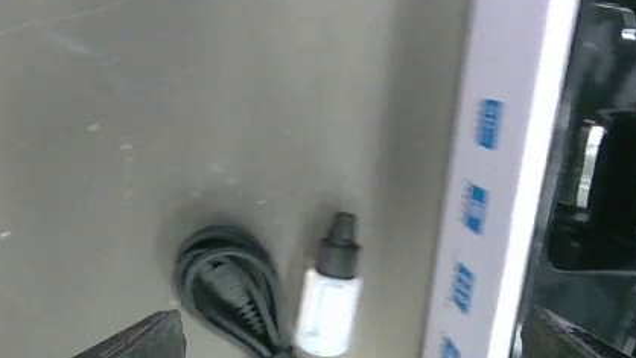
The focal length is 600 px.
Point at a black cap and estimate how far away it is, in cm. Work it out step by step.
Location: (337, 262)
Endpoints: (335, 278), (344, 211)
Size in the image = sqrt((344 - 335)**2 + (278 - 211)**2) = 68 px
Real size ~ 2.4 cm
Distance = focal length * real size / size in the image = 600 * 2.4 / 68 = 21.2 cm
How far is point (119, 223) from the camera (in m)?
0.211
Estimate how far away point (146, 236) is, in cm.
21.5
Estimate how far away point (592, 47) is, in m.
0.215
